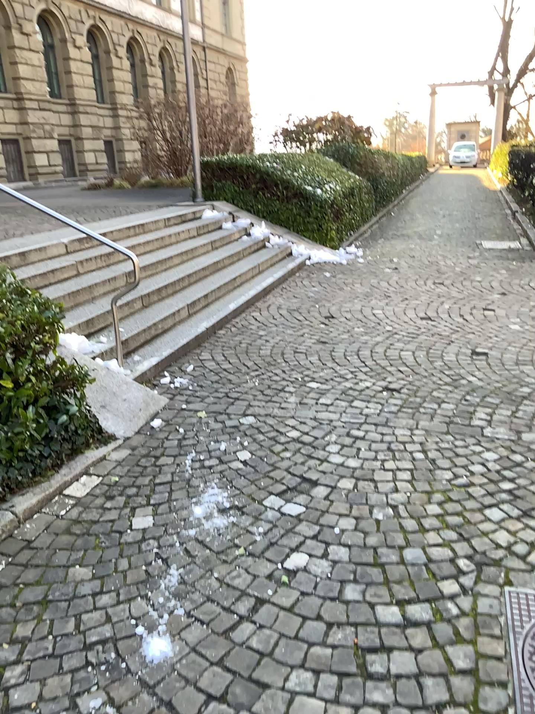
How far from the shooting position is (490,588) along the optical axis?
226 centimetres

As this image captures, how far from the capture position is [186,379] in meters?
4.58

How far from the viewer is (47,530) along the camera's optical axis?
2.77m

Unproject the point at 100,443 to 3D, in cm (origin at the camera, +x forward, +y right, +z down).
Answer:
(357, -100, 57)

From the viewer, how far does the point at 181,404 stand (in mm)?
4164

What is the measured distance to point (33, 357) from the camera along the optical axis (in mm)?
3129

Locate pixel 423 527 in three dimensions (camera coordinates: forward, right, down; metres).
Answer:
(2.65, 0.71, 0.80)

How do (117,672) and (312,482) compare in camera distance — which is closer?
(117,672)

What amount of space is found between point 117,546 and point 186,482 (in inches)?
23.1

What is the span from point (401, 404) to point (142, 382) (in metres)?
1.94

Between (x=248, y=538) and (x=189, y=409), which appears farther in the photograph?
(x=189, y=409)

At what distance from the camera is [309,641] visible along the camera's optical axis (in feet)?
6.72

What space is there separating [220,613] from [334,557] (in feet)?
1.79

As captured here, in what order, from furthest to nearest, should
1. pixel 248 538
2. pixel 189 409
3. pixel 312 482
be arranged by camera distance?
1. pixel 189 409
2. pixel 312 482
3. pixel 248 538

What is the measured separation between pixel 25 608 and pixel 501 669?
68.2 inches

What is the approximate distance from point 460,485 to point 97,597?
1.79 m

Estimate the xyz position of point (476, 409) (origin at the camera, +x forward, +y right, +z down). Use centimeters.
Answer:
(386, 138, 40)

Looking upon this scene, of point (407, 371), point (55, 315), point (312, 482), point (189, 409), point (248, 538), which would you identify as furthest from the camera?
point (407, 371)

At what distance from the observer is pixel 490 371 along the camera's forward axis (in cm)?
452

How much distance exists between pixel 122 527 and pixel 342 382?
2.13 metres

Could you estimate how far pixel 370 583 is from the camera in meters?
2.32

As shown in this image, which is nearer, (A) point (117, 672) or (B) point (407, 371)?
(A) point (117, 672)

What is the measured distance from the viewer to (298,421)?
3809 millimetres
